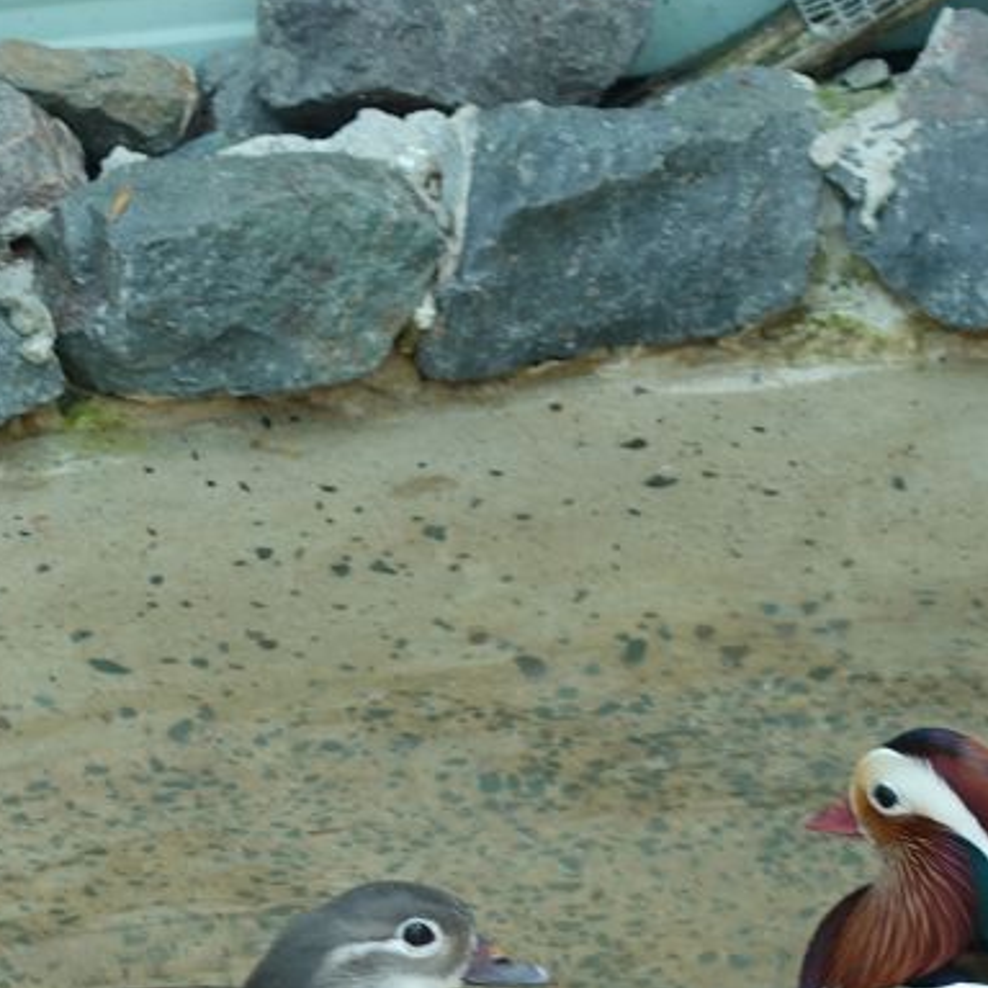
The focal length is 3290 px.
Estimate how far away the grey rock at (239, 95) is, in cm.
525.8
